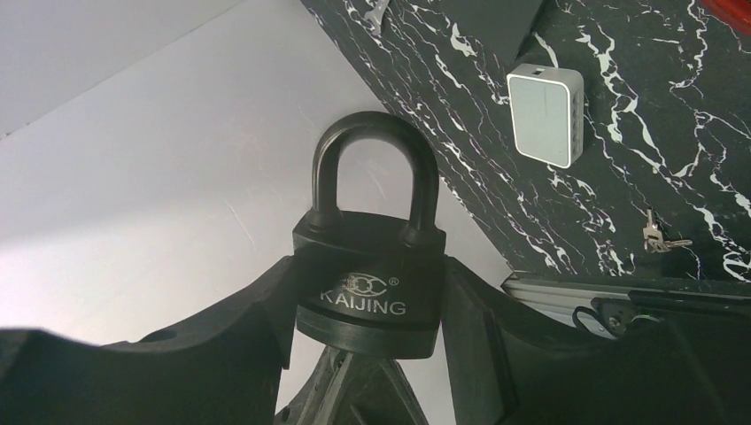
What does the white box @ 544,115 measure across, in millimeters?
About 72mm, judging by the image.
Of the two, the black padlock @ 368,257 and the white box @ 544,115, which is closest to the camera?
Pretty sure it's the black padlock.
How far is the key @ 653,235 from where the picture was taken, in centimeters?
I'd say 40cm.
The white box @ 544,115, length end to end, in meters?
That's around 0.10m.
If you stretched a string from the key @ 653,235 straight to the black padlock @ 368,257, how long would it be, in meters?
Just about 0.40m.
